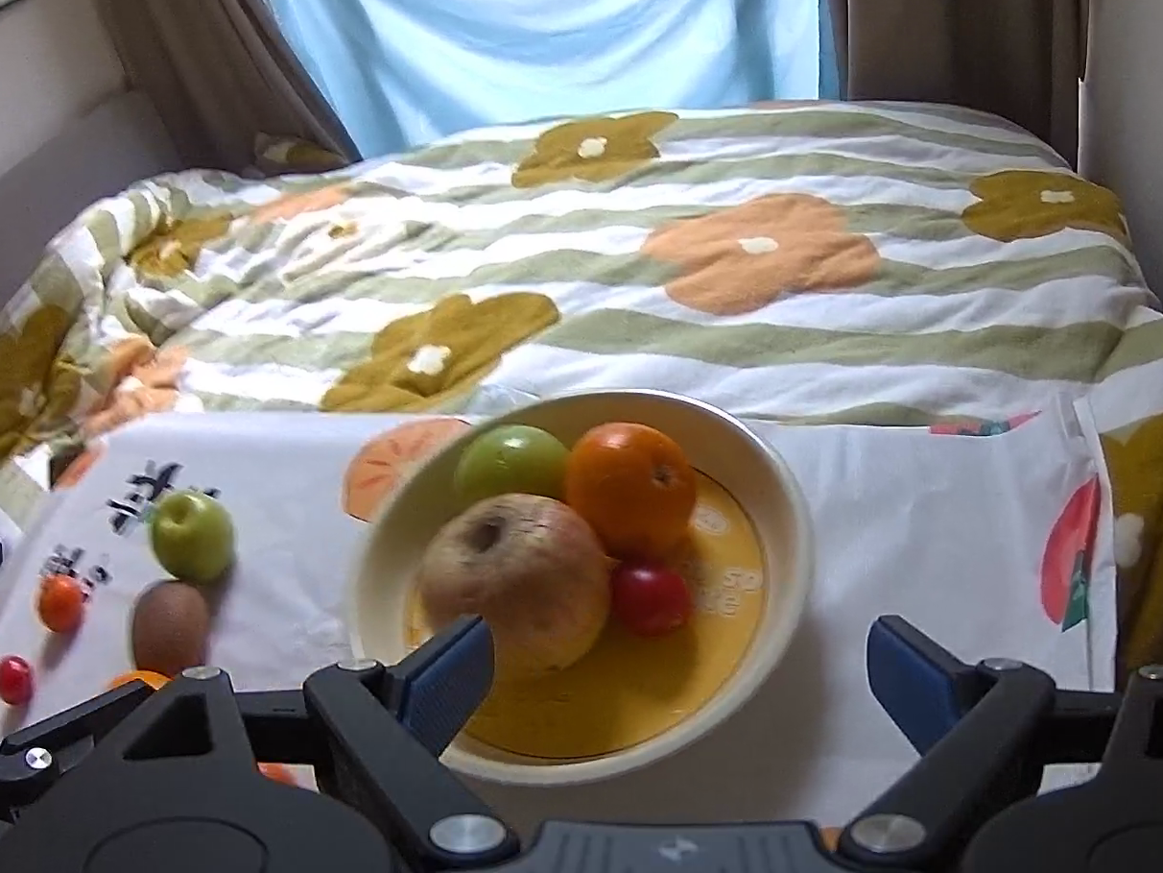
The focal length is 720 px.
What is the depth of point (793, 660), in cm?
27.5
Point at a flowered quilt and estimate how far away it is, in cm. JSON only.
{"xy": [667, 271], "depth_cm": 83.4}
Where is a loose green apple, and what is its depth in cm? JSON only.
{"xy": [192, 535], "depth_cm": 32.4}
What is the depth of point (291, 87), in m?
1.423
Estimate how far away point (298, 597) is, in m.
0.333
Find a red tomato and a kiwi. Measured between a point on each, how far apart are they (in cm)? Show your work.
Red tomato: at (652, 597), depth ≈ 27.2 cm
Kiwi: at (173, 621), depth ≈ 29.4 cm
Gap in the image plane ≈ 25.1 cm
Depth gap = 29.4 − 27.2 = 2.2 cm
Distance = √(gap in the image plane² + depth gap²) = √(25.1² + 2.2²) = 25.2 cm
